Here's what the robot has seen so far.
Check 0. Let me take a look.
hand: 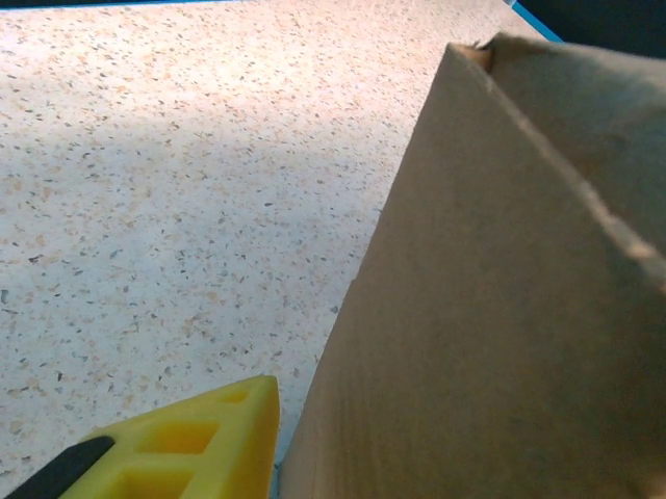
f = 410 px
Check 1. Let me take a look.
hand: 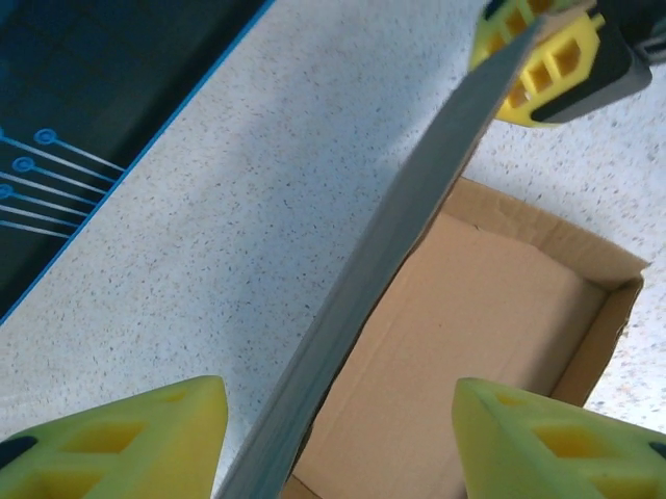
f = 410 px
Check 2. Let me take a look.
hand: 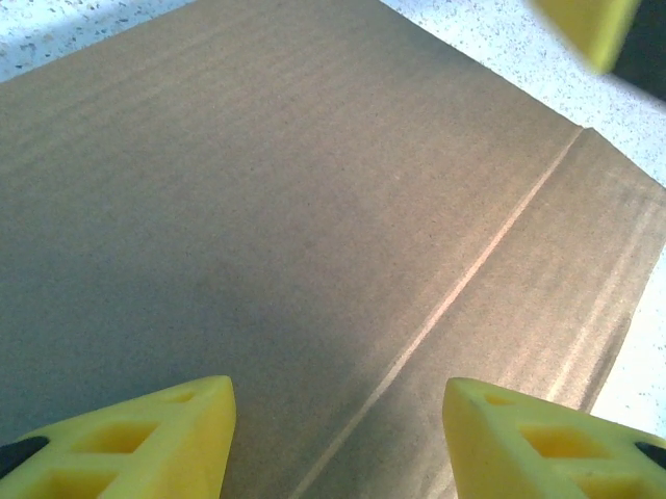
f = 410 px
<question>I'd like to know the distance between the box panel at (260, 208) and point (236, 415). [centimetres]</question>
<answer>6.4 centimeters</answer>
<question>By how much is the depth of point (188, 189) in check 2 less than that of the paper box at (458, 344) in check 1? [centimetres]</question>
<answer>19.3 centimeters</answer>
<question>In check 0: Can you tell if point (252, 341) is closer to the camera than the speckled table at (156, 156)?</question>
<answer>Yes</answer>
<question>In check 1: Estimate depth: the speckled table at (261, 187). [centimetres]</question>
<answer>40.7 centimeters</answer>
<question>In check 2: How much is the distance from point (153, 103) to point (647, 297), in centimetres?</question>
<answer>42.9 centimeters</answer>
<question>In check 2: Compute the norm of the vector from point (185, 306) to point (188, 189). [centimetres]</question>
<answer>4.0 centimeters</answer>
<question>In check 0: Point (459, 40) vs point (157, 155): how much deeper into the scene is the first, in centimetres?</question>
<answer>20.9 centimeters</answer>
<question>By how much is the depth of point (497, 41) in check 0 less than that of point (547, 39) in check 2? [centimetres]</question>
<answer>30.0 centimeters</answer>
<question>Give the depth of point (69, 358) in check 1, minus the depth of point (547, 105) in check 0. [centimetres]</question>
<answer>39.1 centimeters</answer>
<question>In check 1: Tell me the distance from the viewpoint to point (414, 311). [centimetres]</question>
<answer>33.9 centimeters</answer>
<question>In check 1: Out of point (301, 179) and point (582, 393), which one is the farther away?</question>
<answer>Point (301, 179)</answer>
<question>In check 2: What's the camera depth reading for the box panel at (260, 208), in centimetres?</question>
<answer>13.3 centimeters</answer>
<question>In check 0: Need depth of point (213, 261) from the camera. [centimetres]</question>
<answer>19.7 centimeters</answer>
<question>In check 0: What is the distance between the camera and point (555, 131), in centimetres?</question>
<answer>6.0 centimeters</answer>
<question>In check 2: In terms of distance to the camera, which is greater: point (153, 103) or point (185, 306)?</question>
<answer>Point (153, 103)</answer>
